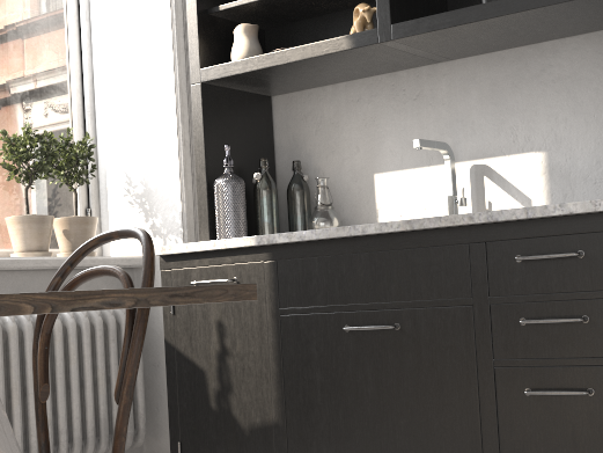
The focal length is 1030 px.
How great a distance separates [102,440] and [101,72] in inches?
61.1

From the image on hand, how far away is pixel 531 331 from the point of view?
2685 millimetres

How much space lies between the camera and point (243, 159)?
3.83 metres

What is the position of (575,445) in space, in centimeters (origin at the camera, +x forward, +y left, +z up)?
(261, -71, -56)

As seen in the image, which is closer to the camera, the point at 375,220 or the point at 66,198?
the point at 375,220

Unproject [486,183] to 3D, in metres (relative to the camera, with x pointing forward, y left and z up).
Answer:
(3.44, -0.63, 0.14)

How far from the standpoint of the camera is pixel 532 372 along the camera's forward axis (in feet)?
8.80

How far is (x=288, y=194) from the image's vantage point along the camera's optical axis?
149 inches

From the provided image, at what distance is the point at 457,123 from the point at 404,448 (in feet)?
3.88

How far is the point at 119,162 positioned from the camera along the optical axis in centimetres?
431

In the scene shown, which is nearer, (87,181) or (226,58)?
(226,58)

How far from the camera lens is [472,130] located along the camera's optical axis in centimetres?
348

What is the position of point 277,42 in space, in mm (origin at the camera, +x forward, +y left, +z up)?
(3957, 91, 704)

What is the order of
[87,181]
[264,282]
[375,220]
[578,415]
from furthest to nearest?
[87,181], [375,220], [264,282], [578,415]

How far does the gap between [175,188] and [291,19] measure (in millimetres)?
818

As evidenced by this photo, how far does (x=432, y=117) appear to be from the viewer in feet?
11.7

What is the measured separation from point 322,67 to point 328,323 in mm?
952

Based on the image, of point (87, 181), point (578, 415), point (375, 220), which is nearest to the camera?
point (578, 415)

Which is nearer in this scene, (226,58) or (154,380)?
(226,58)

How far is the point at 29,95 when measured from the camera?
4201mm

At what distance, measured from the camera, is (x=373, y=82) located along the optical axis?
12.2ft

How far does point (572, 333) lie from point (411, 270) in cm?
51

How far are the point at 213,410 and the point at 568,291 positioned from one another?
129 centimetres
